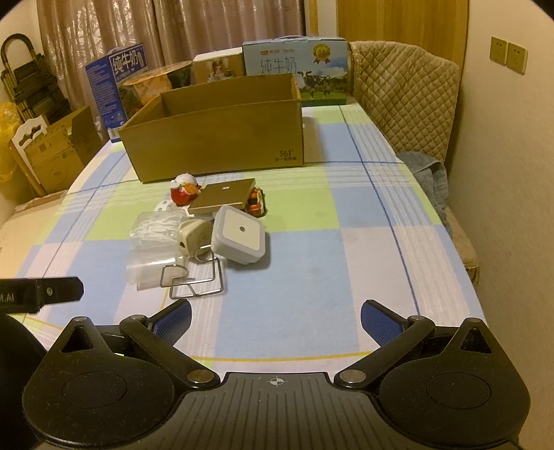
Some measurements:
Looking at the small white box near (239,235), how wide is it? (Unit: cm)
About 6.5 centimeters.
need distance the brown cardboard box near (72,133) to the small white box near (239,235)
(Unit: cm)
roughly 123.9 centimeters
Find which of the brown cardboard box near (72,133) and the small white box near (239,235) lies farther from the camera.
The brown cardboard box sits farther back.
